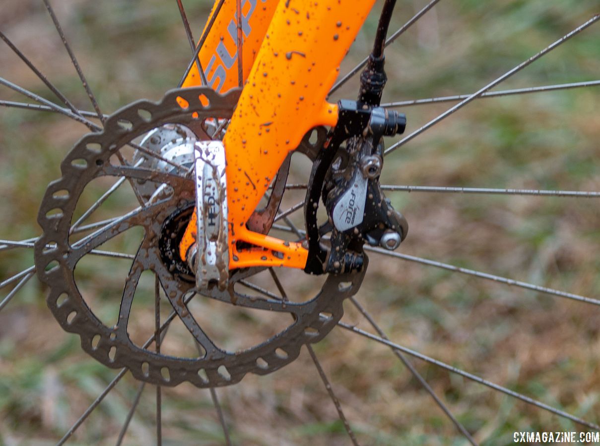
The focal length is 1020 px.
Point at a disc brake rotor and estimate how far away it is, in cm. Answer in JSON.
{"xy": [155, 260], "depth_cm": 50.3}
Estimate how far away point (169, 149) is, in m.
0.515
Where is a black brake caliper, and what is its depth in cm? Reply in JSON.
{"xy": [353, 184], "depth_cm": 48.1}
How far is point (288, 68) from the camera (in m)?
0.450
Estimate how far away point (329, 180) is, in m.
0.489
